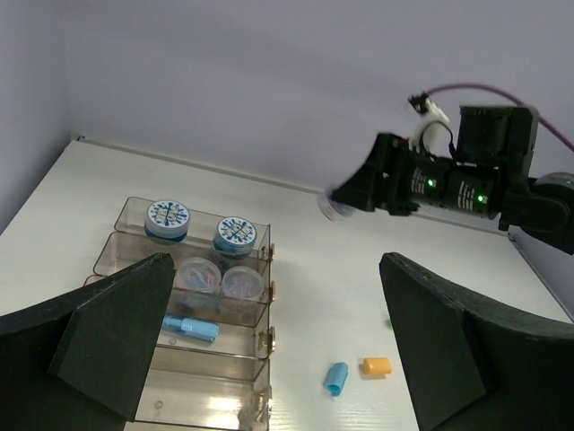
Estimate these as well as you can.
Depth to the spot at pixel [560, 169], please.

872 millimetres

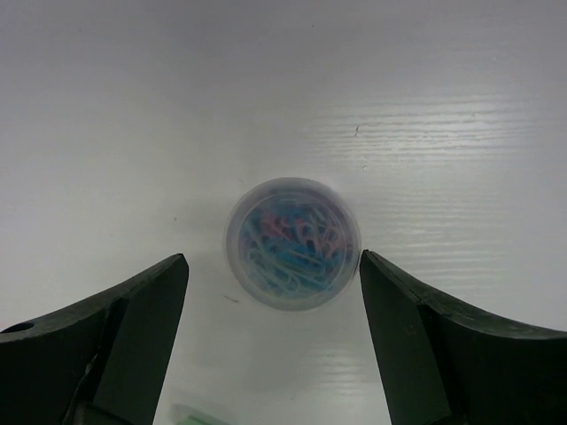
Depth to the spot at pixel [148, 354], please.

106 millimetres

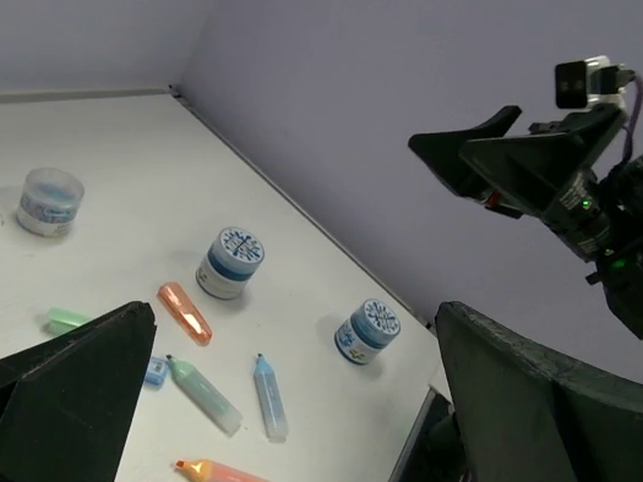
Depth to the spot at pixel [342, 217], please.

911 millimetres

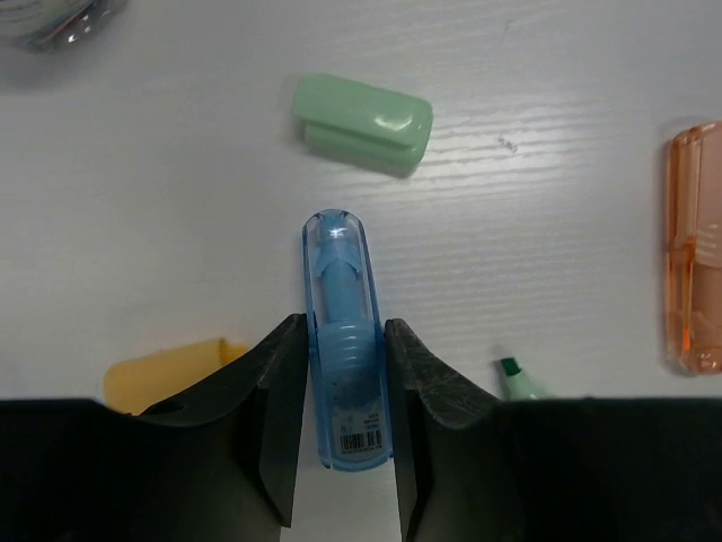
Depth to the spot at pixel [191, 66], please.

154 millimetres

